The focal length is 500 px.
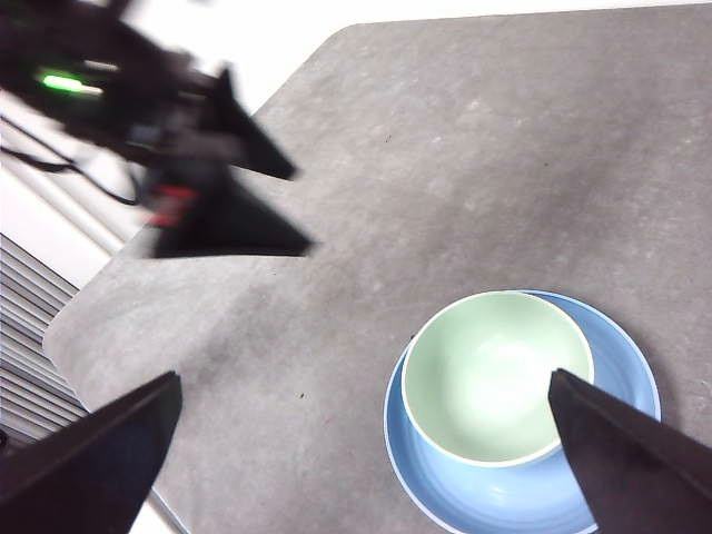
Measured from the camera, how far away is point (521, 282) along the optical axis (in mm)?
464

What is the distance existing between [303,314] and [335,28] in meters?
0.70

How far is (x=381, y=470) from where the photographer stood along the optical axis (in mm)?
410

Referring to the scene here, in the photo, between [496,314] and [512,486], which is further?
[496,314]

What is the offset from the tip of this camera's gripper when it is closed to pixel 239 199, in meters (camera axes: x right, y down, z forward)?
(-0.069, -0.065, 0.150)

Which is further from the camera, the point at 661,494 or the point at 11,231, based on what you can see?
the point at 11,231

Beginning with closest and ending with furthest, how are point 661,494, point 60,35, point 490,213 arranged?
point 661,494
point 60,35
point 490,213

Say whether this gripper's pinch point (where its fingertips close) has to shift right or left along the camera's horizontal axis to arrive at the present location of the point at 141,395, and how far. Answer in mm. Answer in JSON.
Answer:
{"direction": "left", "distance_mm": 48}

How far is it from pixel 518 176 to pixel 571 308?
19.4 cm

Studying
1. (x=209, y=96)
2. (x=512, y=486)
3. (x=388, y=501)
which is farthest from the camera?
(x=388, y=501)

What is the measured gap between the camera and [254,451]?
470mm

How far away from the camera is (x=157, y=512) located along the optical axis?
0.48m

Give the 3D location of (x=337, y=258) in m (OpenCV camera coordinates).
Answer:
(-0.032, -0.008, 0.585)

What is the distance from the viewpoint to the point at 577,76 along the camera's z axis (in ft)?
1.99

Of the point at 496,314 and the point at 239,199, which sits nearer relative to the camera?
the point at 239,199

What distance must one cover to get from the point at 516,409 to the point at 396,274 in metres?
0.19

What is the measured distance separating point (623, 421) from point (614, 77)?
59.5 cm

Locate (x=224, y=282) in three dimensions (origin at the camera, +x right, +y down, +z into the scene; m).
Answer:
(-0.181, 0.022, 0.645)

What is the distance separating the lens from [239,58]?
1.23 metres

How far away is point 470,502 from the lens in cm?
36.0

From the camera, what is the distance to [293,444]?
45.8cm

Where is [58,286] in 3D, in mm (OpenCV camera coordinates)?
(-852, 59, 1402)

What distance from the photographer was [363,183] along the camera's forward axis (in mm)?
654

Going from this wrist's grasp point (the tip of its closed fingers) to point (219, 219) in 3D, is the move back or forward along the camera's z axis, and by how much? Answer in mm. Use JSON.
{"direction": "forward", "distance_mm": 150}

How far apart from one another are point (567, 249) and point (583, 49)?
321 millimetres

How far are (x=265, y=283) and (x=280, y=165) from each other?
283 mm

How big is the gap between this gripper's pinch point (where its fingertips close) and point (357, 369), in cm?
36.1
